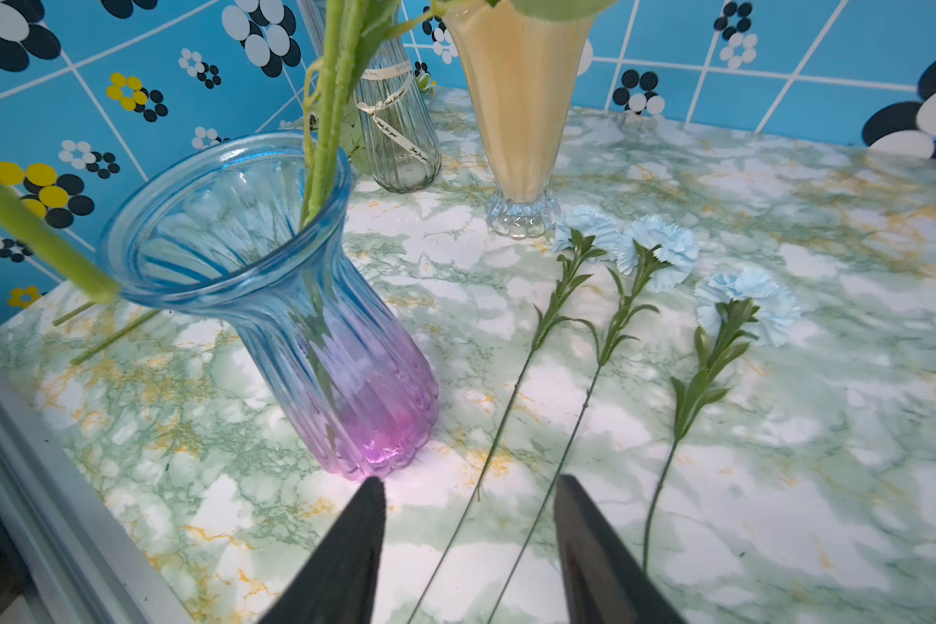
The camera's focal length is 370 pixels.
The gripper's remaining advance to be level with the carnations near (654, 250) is 26 cm.
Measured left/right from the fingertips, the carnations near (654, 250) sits 18 cm right.
